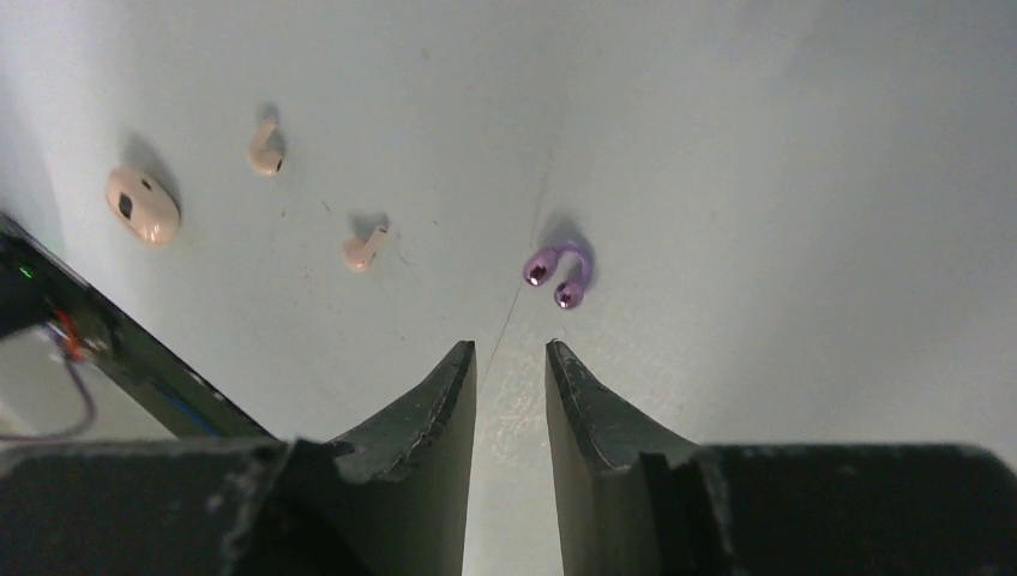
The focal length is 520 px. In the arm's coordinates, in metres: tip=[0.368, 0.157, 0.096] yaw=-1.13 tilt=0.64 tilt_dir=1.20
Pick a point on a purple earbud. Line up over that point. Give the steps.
Purple earbud: pixel (541, 264)
Going straight down, the gripper lands at: (602, 256)
Offset right in the image ≈ -0.021 m
Offset up in the image ≈ -0.003 m
Image right, in the arm's axes = (cos(yaw), sin(yaw)) = (cos(-1.13), sin(-1.13)) = (0.427, -0.904)
Image up, in the arm's axes = (-sin(yaw), cos(yaw)) = (0.904, 0.427)
Move = offset right × image right + offset up × image up = -0.021 × (0.427, -0.904) + (-0.003) × (0.904, 0.427) = (-0.012, 0.018) m
New position = tip + move = (0.368, 0.157) + (-0.012, 0.018) = (0.356, 0.175) m
Distance to move = √((-0.012)² + 0.018²) = 0.022 m
Already lined up (within 0.02 m)? 0.022 ≥ 0.02, so no
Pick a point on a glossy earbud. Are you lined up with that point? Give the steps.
Glossy earbud: pixel (357, 251)
Going straight down, the gripper lands at: (602, 256)
Offset right in the image ≈ -0.128 m
Offset up in the image ≈ -0.017 m
Image right, in the arm's axes = (cos(yaw), sin(yaw)) = (cos(-1.13), sin(-1.13)) = (0.427, -0.904)
Image up, in the arm's axes = (-sin(yaw), cos(yaw)) = (0.904, 0.427)
Move = offset right × image right + offset up × image up = -0.128 × (0.427, -0.904) + (-0.017) × (0.904, 0.427) = (-0.070, 0.108) m
New position = tip + move = (0.368, 0.157) + (-0.070, 0.108) = (0.298, 0.265) m
Distance to move = √((-0.070)² + 0.108²) = 0.129 m
Lined up (within 0.02 m)? 0.129 ≥ 0.02, so no
